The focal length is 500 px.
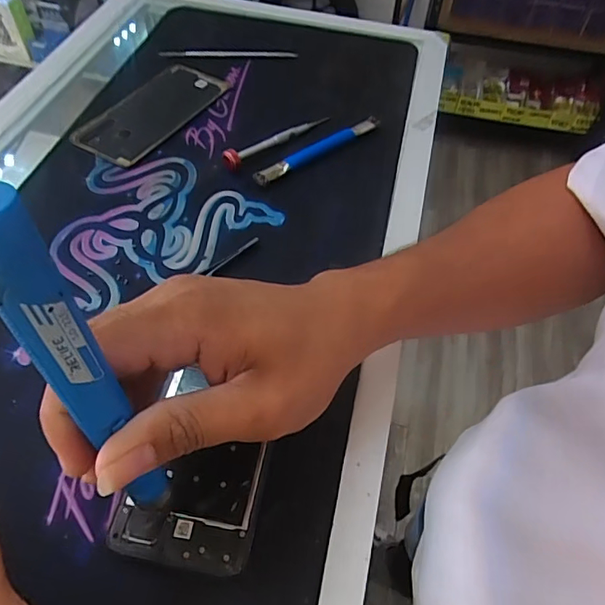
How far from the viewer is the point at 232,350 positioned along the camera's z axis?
195 mm

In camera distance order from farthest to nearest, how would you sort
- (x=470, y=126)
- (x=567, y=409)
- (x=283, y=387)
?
(x=470, y=126), (x=567, y=409), (x=283, y=387)

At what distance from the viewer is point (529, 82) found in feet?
6.42

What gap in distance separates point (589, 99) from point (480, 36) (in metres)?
0.50

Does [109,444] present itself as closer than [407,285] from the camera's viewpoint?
Yes

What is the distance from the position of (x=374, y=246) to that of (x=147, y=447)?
24.3cm

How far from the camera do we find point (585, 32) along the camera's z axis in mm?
1769

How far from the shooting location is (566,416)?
23.6 centimetres

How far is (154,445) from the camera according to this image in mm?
182

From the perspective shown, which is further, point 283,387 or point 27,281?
point 283,387

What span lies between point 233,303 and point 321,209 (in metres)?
0.21

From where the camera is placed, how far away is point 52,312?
0.14m

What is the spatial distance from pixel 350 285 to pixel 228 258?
14.1 cm

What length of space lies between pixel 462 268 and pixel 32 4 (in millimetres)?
1761

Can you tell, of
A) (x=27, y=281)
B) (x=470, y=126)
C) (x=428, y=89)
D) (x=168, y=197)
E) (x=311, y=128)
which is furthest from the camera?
(x=470, y=126)

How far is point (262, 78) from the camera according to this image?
1.679 feet

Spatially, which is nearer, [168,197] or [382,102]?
[168,197]

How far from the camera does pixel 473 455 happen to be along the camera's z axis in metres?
0.34

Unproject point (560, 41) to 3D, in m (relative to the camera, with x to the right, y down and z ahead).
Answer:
(0.945, -0.956, 1.807)

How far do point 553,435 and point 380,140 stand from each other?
30.3 centimetres

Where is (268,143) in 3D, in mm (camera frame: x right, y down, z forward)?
(-30, -138, 429)

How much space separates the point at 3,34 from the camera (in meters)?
1.42

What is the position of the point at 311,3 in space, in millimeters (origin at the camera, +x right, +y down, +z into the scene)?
(45, -1457, 2402)
